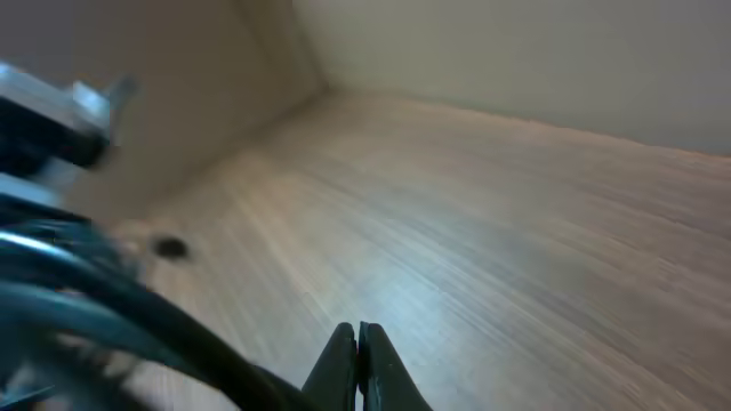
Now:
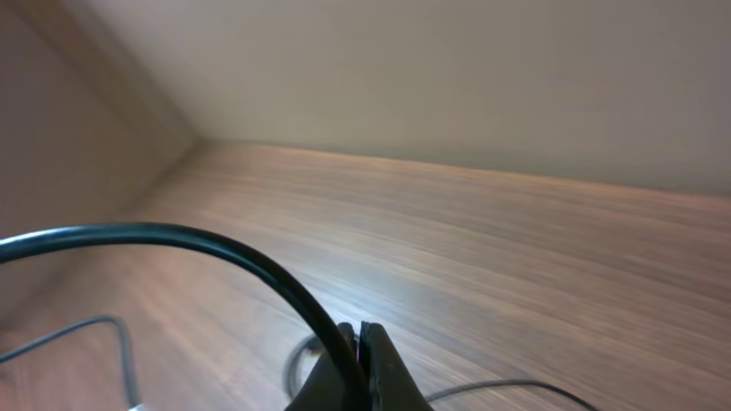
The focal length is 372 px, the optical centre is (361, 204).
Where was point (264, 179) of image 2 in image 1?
[390, 128]
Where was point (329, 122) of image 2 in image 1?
[480, 75]
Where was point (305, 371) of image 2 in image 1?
[417, 325]
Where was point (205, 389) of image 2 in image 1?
[303, 314]
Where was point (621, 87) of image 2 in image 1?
out of view
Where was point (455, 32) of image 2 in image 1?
out of view
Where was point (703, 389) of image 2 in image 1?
out of view
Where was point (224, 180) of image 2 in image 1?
[347, 124]
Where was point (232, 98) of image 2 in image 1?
[374, 40]
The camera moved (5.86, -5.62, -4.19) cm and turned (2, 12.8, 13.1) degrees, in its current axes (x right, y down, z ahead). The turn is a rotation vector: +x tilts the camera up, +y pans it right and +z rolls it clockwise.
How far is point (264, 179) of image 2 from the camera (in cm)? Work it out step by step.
Same point in image 1: (390, 128)
Lens distortion: small
With the camera's turn undone = (390, 128) rotated by (-2, -12.8, -13.1) degrees = (291, 145)
Disparity in y = 145 - 179 = -34 px
Pixels from centre = 145 - 204 = -59 px
Depth = (focal length * move down - pixels from centre * move ahead) / disparity = (372 * (-5.62) - (-59) * (-4.19)) / (-34) = (-2090.64 - 247.21) / (-34) = -2337.85 / (-34) = 68.8 cm
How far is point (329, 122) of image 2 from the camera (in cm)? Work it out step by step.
Same point in image 1: (480, 75)
Lens distortion: small
With the camera's turn undone = (480, 75) rotated by (-2, -12.8, -13.1) degrees = (364, 80)
Disparity in y = 80 - 122 = -42 px
Pixels from centre = 80 - 204 = -124 px
Depth = (focal length * move down - pixels from centre * move ahead) / disparity = (372 * (-5.62) - (-124) * (-4.19)) / (-42) = (-2090.64 - 519.56) / (-42) = -2610.2 / (-42) = 62.1 cm
